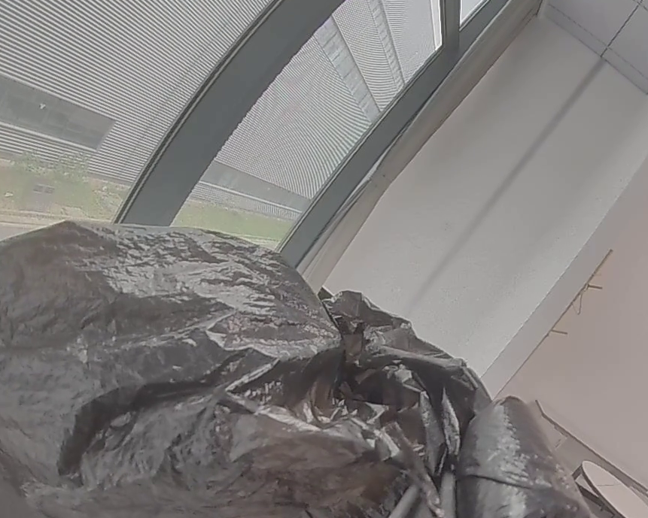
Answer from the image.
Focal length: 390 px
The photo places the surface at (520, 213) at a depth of 256 centimeters.
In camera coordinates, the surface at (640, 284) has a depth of 218 centimeters.
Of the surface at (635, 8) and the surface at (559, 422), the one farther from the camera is the surface at (559, 422).
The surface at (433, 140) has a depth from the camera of 275 centimeters.
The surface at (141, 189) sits 136 centimeters from the camera.
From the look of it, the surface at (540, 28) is 245 centimeters from the camera.
